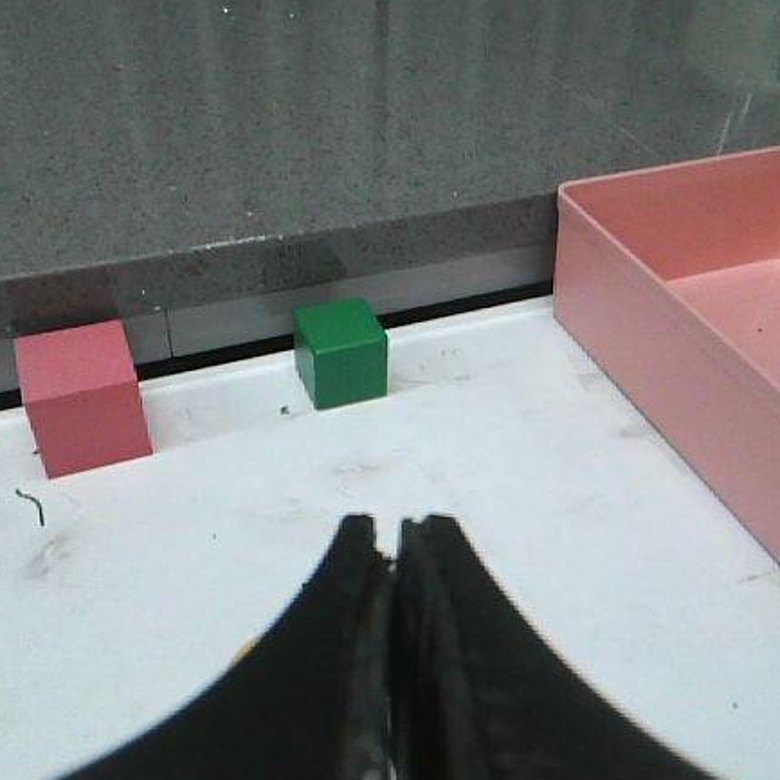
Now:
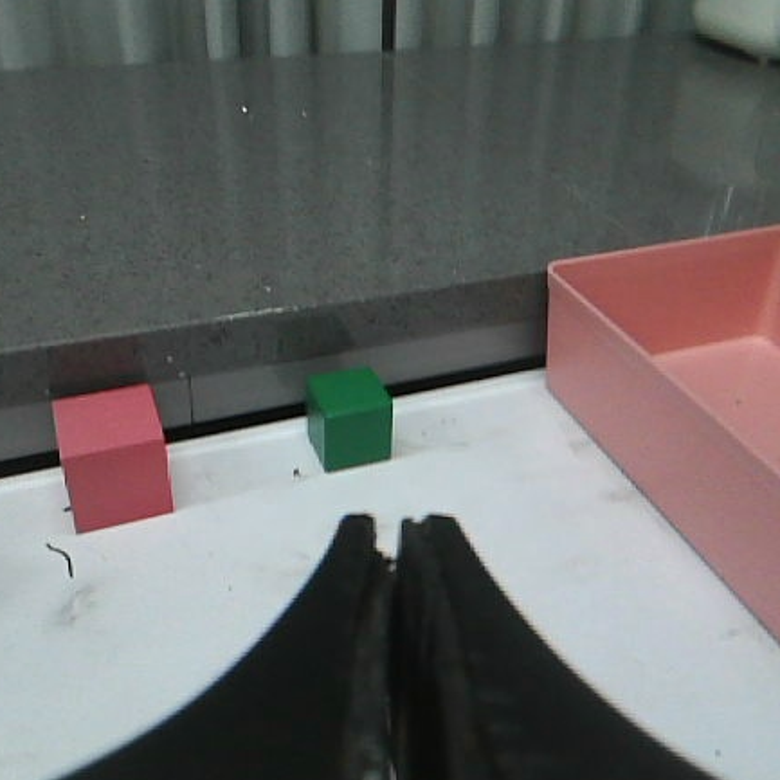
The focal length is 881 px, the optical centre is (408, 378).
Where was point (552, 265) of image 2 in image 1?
[562, 187]
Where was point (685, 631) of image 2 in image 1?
[701, 580]
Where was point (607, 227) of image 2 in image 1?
[620, 141]
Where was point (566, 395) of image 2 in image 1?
[575, 324]
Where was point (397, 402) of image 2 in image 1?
[393, 333]
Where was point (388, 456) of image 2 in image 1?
[383, 392]
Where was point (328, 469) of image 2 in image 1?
[319, 406]
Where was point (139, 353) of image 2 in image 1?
[110, 284]
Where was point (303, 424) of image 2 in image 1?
[291, 357]
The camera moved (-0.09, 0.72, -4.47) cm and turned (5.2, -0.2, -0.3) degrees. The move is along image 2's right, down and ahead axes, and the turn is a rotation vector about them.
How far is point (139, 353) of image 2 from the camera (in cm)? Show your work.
Same point in image 1: (110, 284)
Lens distortion: small
Corrected for the turn = (110, 284) rotated by (-5.2, 0.2, 0.3) degrees = (115, 363)
Disparity in x = 115 - 139 = -24 px
Pixels from centre = 115 - 408 = -293 px
Depth = (focal length × move right - pixels from centre × move ahead) / disparity = (881 × (-0.09) - (-293) × (-4.47)) / (-24) = (-79.29 - 1309.71) / (-24) = -1389 / (-24) = 57.9 cm
